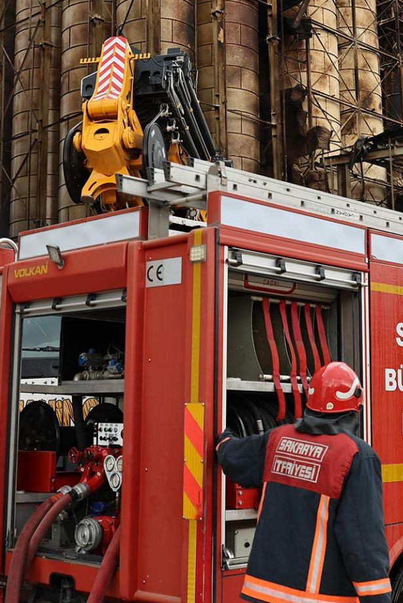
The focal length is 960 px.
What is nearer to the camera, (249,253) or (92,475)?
(249,253)

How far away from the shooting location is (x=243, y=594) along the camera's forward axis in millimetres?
4390

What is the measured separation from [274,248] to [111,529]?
1750mm

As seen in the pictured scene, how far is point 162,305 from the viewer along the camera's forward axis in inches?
195

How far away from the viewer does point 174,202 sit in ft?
16.9

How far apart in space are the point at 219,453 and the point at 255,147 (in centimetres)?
1883

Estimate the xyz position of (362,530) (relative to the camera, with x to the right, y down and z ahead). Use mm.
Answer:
(685, 971, 4135)

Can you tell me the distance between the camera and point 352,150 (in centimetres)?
2272

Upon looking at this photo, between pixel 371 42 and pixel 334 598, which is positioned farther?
pixel 371 42

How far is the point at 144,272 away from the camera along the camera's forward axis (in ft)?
16.8

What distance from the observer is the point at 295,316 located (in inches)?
222

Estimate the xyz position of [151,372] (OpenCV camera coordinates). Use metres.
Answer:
(-0.26, 0.36, 5.00)

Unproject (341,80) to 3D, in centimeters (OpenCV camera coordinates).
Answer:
(389, -612, 2607)

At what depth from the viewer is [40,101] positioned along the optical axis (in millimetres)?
25636

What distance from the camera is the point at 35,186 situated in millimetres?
25621

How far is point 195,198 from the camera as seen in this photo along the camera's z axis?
16.6 ft

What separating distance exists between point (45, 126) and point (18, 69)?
2.49 meters

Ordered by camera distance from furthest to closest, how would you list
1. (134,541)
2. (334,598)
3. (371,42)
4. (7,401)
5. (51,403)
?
(371,42)
(51,403)
(7,401)
(134,541)
(334,598)

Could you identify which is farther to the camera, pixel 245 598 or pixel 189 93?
pixel 189 93

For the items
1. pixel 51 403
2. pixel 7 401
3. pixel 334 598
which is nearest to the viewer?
pixel 334 598

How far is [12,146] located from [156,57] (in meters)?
19.5

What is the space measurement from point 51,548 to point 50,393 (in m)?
1.08

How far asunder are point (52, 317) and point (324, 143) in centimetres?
1773
